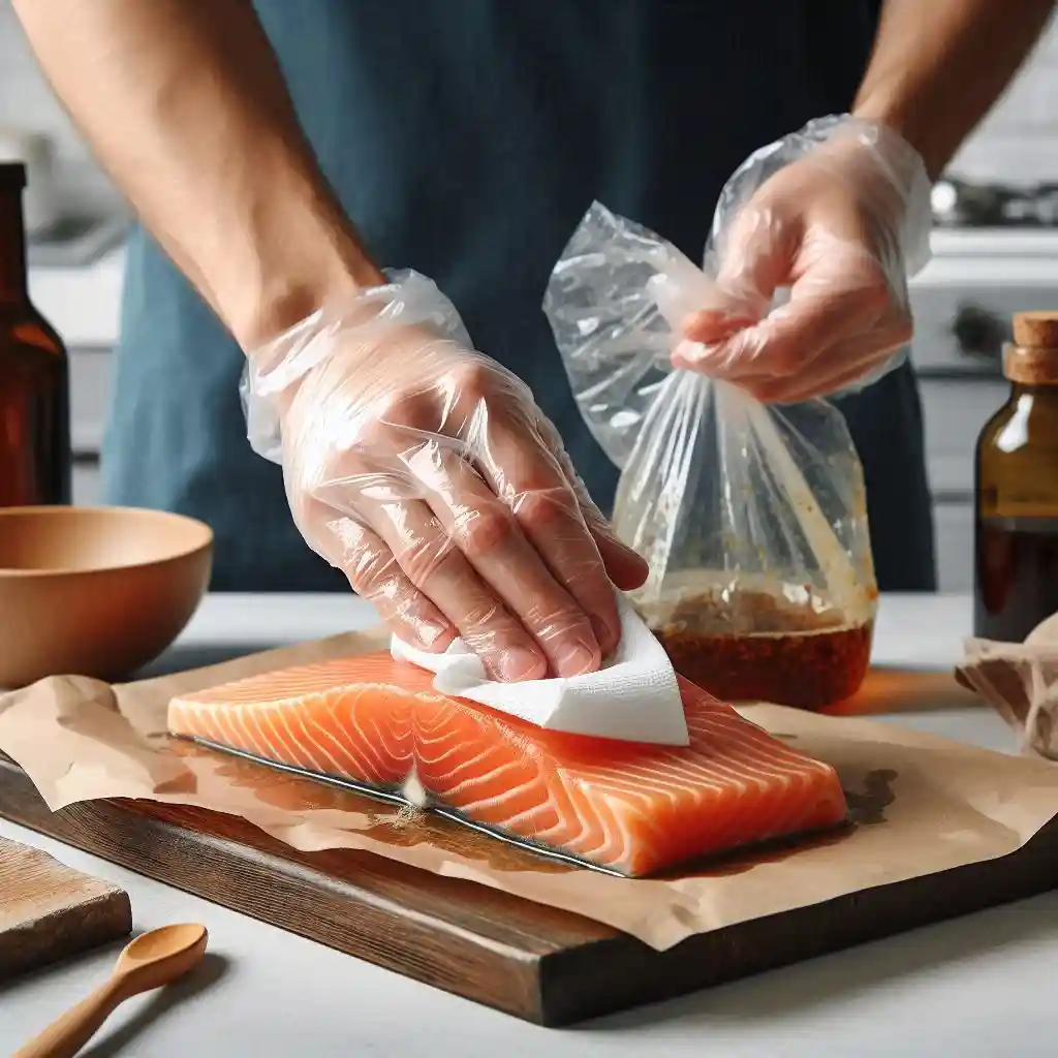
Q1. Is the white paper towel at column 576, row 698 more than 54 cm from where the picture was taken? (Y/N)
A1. Y

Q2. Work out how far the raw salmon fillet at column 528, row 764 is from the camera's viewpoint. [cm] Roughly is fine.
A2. It's about 94 cm away.

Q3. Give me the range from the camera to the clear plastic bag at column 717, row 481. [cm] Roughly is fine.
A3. Looks like 115 cm.

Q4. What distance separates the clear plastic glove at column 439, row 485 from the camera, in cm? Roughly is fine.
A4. 99 cm from the camera.

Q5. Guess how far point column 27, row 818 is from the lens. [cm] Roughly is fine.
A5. Approximately 101 cm.

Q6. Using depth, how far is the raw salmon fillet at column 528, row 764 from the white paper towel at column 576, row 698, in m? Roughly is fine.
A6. Looks like 0.03 m.

